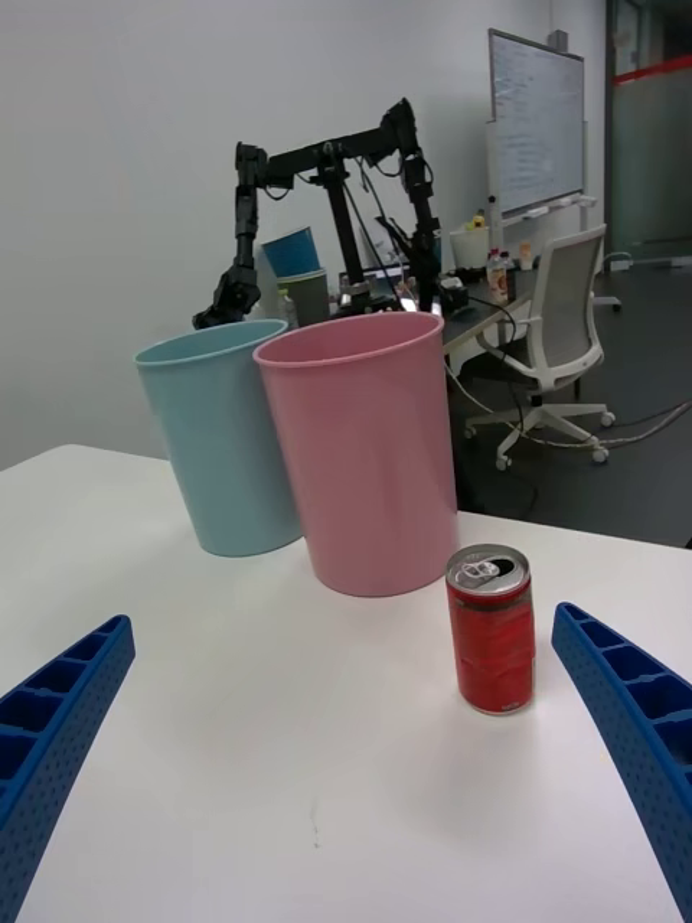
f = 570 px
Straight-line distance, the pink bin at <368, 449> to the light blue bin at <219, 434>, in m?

That's roughly 0.175 m.

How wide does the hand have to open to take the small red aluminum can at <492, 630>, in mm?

About 51 mm.

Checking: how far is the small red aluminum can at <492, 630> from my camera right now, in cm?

Close to 34.0 cm.

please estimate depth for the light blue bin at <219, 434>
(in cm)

55.0 cm from the camera.

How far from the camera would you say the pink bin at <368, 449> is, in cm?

Close to 44.5 cm.

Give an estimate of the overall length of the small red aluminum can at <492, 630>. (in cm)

I make the small red aluminum can at <492, 630> about 11.2 cm.

